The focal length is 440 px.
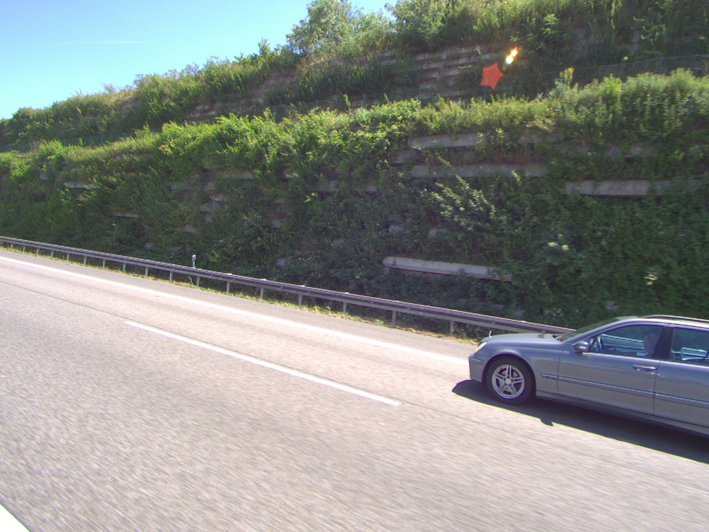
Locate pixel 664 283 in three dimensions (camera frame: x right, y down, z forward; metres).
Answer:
(8.94, 0.49, 12.13)

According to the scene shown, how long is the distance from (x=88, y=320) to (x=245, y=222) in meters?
14.3

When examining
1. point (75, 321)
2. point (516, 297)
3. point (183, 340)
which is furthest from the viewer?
point (516, 297)

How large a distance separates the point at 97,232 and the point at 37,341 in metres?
27.7

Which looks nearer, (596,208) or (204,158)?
(596,208)

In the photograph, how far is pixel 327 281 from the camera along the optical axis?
60.0ft

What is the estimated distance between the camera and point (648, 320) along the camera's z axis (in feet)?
39.9

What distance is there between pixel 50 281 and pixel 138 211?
1405cm

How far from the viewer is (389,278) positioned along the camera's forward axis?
1708 centimetres

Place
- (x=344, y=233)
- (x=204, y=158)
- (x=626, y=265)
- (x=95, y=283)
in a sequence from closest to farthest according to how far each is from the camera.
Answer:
(x=626, y=265)
(x=95, y=283)
(x=344, y=233)
(x=204, y=158)

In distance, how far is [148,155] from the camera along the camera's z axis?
29.7m

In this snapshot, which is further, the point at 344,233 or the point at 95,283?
the point at 344,233

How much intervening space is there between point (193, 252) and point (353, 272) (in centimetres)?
1058

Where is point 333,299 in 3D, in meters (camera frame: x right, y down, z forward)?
(-0.70, 1.13, 14.99)

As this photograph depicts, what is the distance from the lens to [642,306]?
41.0 ft

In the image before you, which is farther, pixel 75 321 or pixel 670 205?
pixel 670 205

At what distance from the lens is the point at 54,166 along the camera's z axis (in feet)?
118

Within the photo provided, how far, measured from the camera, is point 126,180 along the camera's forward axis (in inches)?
1158

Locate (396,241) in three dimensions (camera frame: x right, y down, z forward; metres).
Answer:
(1.66, -0.92, 17.01)

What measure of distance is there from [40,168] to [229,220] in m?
25.9

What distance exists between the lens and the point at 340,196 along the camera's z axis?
1970 centimetres

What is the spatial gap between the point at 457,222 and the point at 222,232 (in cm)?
1322

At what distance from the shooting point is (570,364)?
215 inches
